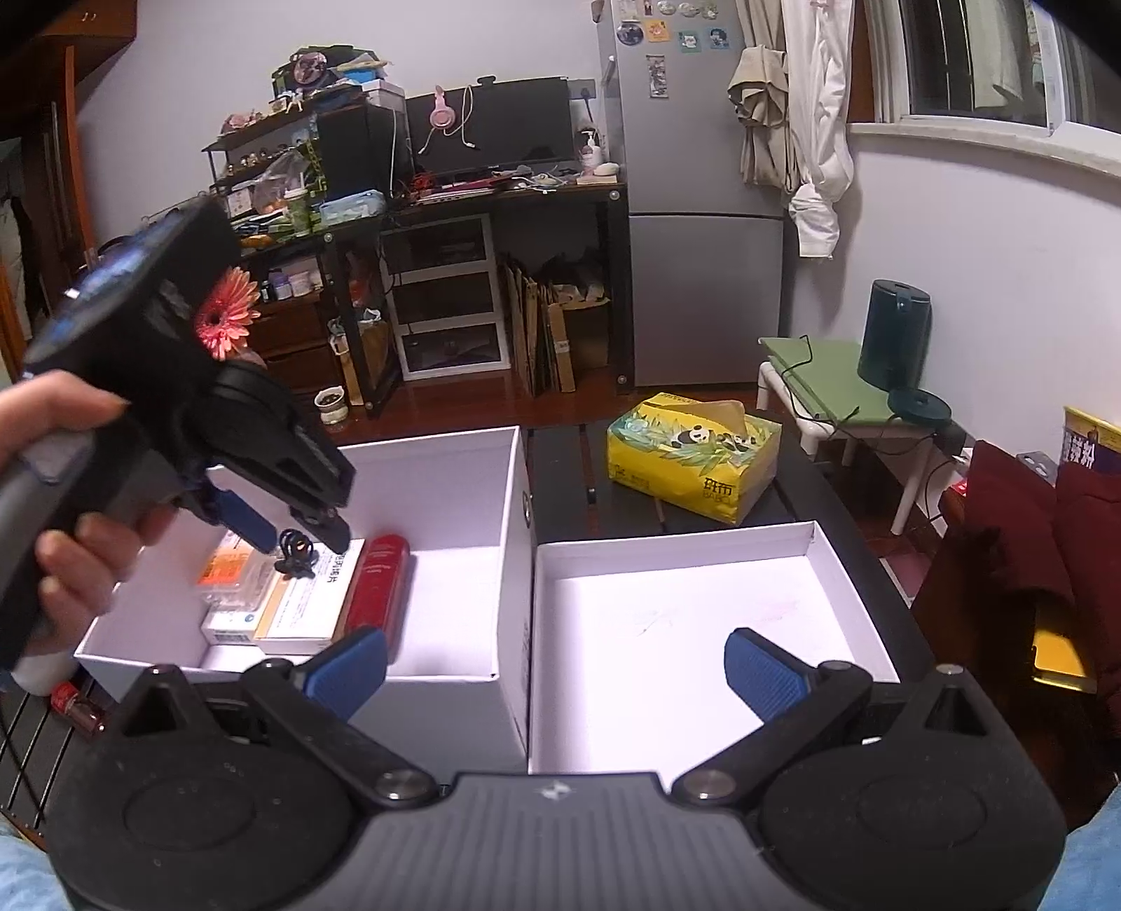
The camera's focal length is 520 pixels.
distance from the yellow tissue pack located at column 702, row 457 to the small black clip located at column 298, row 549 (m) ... 0.34
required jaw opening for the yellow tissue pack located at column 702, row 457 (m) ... 0.10
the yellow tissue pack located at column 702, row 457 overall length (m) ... 0.15
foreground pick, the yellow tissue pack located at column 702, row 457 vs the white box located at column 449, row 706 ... white box
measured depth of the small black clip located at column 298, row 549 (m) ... 0.39
